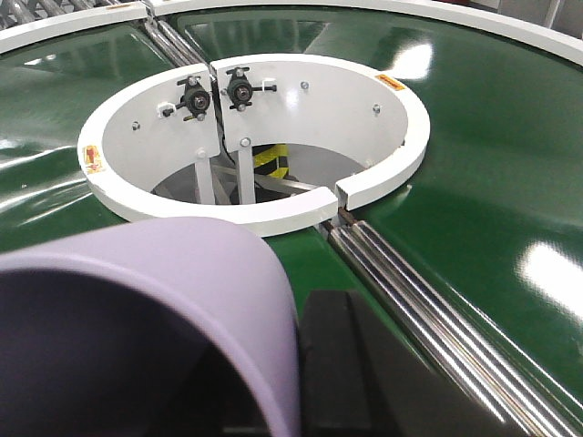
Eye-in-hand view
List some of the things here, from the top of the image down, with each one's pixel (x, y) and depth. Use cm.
silver metal pipe: [156, 35]; 127.4 cm
silver metal pipe: [181, 45]; 122.1 cm
black valve: [240, 90]; 104.5 cm
black valve: [197, 100]; 100.5 cm
silver metal pipe: [453, 344]; 51.3 cm

